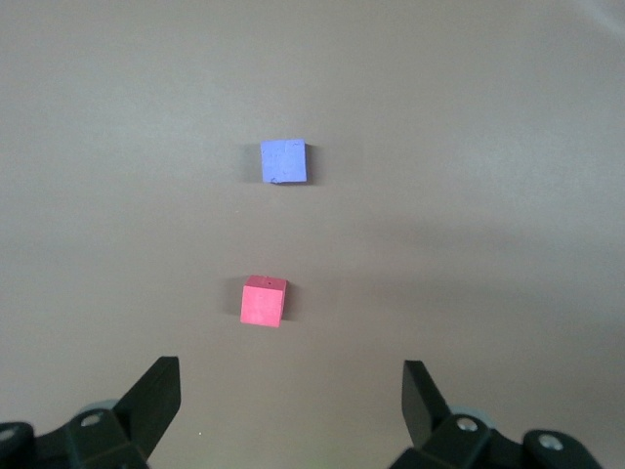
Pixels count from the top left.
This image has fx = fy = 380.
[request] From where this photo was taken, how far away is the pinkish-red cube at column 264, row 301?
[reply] 57.2 centimetres.
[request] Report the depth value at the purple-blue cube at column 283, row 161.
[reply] 53.7 centimetres.
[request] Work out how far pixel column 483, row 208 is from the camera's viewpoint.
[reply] 60.3 centimetres.
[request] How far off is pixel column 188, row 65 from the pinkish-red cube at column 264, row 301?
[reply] 37.6 centimetres.
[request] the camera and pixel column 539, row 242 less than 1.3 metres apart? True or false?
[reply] True.
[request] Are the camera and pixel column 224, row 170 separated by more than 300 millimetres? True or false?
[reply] True.
